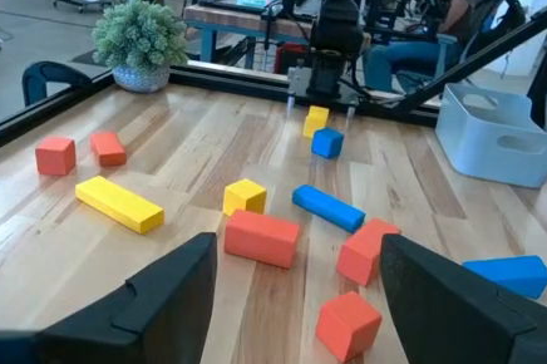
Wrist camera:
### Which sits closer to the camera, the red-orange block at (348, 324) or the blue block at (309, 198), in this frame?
red-orange block

